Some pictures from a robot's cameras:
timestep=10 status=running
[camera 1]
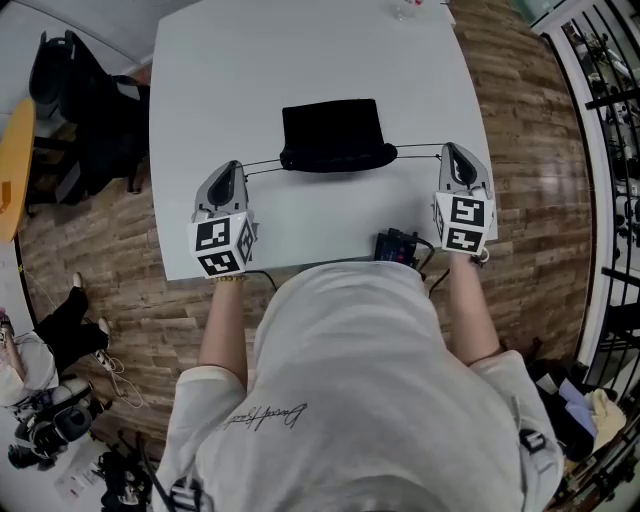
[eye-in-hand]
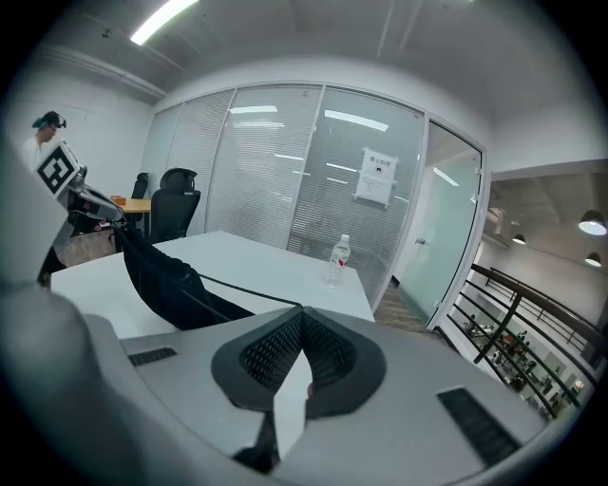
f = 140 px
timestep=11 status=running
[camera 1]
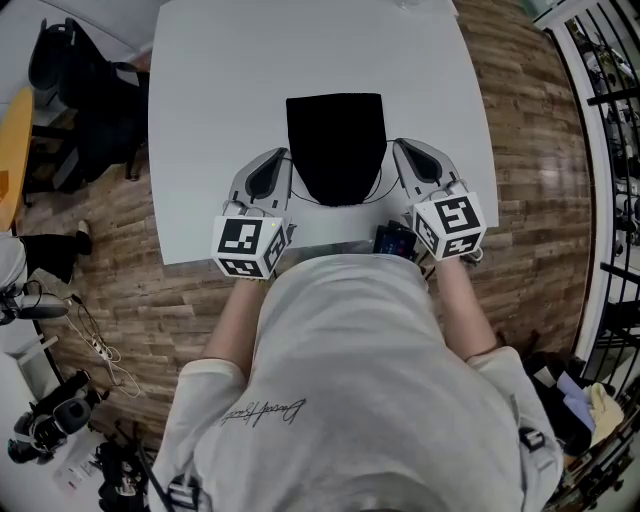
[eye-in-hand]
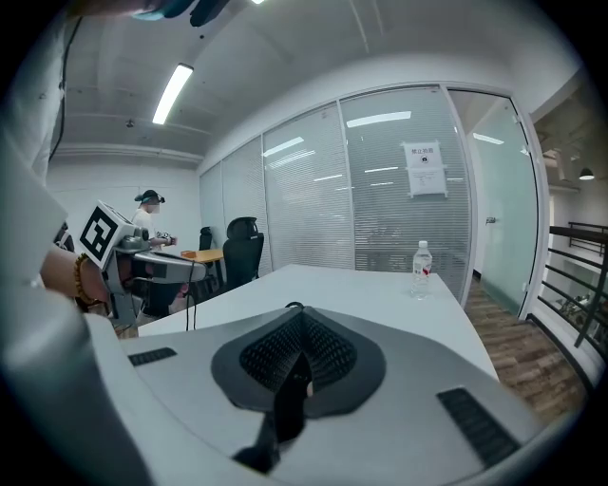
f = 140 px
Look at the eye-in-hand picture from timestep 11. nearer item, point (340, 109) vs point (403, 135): point (403, 135)
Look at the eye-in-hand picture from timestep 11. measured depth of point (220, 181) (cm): 229.1
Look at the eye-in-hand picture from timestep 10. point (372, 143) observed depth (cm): 110.8
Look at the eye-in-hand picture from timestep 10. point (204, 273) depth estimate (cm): 44.0
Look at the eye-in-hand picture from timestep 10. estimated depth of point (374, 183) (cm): 117.6
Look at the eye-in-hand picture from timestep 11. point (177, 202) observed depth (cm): 243.9
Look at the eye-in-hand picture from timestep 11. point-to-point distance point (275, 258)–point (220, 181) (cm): 179.3
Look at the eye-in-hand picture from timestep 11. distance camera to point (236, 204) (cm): 212.4
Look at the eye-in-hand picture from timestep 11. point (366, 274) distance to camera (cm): 77.2
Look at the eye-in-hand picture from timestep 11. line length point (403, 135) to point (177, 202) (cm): 390.0
